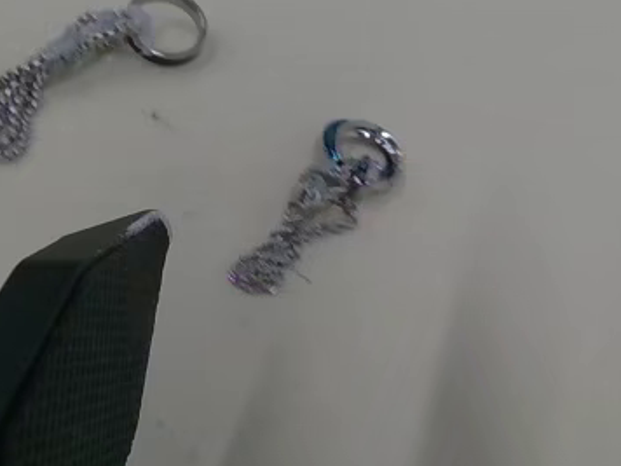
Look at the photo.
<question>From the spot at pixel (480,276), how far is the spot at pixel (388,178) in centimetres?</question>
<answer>The real-world distance between the spot at pixel (480,276) and the spot at pixel (388,178) is approximately 3.3cm.</answer>
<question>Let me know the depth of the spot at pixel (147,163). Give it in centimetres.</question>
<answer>The range from the camera to the spot at pixel (147,163) is 16.1cm.</answer>
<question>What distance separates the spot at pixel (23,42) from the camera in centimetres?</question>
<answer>The camera is separated from the spot at pixel (23,42) by 17.6cm.</answer>
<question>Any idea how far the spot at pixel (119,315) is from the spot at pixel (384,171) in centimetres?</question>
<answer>The spot at pixel (384,171) lies at a distance from the spot at pixel (119,315) of about 9.7cm.</answer>
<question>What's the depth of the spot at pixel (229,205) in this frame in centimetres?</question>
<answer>The distance from the camera to the spot at pixel (229,205) comes out to 15.8cm.</answer>
